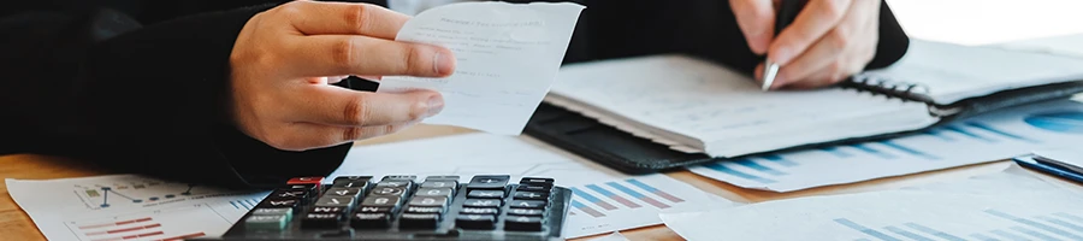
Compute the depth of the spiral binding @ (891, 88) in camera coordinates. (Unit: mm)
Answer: 1057
